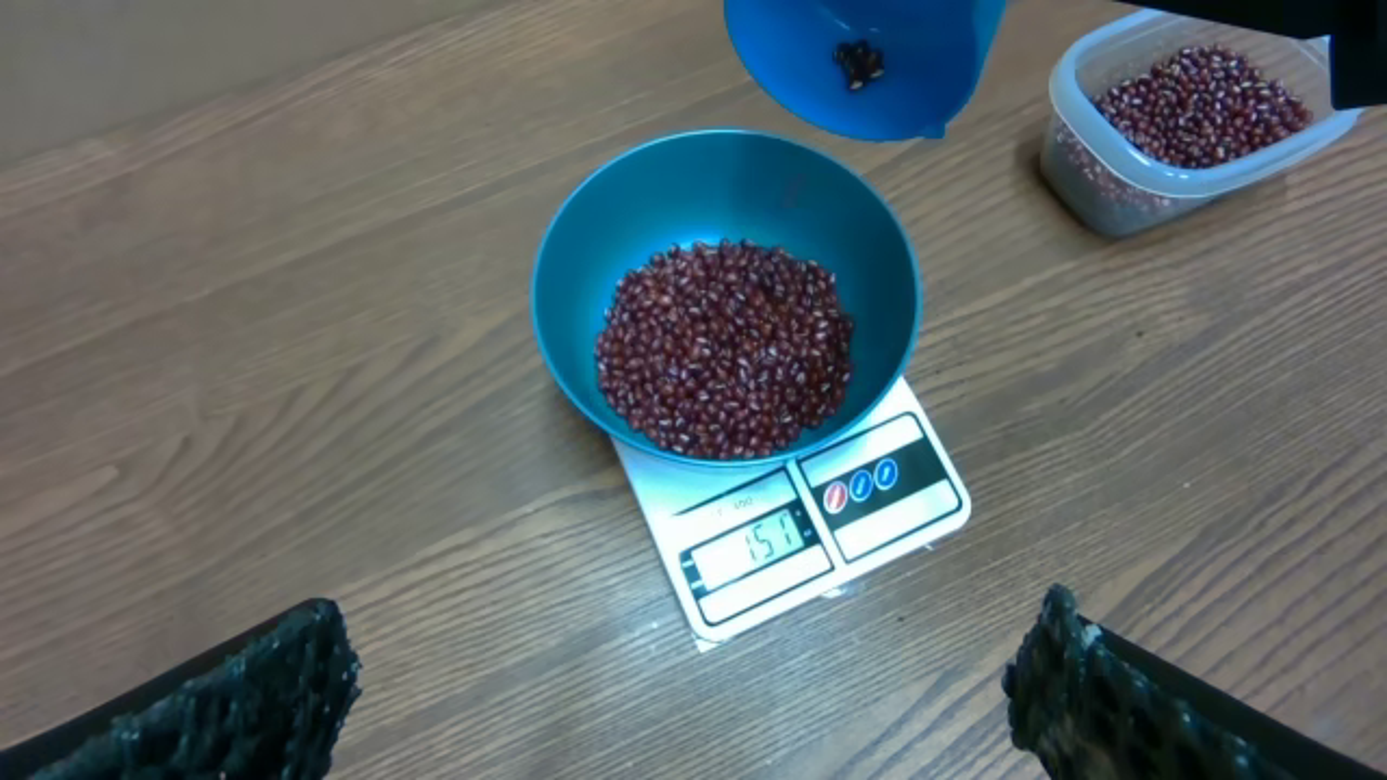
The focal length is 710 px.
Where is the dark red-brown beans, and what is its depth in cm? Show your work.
Pixel: (727, 345)
Edge pixels: (597, 349), (848, 349)
Apparent span = 848 - 597 = 251 px
Real span ≈ 12.3 cm
Distance from the camera = focal length · real span / apparent span = 710 · 12.3 / 251 = 34.8 cm
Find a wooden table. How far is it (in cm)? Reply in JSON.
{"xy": [258, 326], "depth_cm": 41.6}
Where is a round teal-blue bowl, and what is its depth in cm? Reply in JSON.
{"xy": [568, 282], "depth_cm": 33.3}
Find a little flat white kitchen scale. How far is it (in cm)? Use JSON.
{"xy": [893, 497], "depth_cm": 35.0}
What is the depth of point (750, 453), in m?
0.33
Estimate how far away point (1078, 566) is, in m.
0.35
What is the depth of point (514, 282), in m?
0.42
